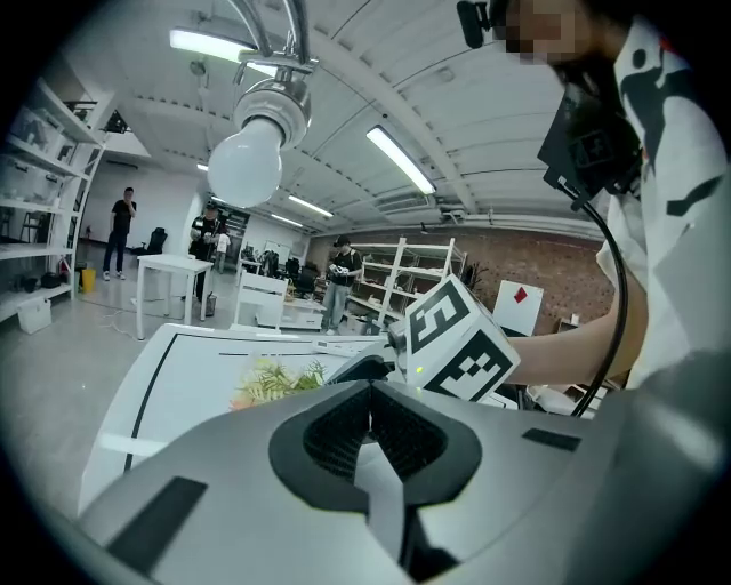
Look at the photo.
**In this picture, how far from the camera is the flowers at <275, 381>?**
0.14 m, roughly.

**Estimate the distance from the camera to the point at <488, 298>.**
Estimated at 2.43 m.

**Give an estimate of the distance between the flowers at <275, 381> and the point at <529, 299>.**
approx 2.44 m

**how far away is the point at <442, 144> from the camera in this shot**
1.63 m or so.

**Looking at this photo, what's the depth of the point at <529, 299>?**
About 1.58 m from the camera.

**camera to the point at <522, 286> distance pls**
That's 1.66 m.

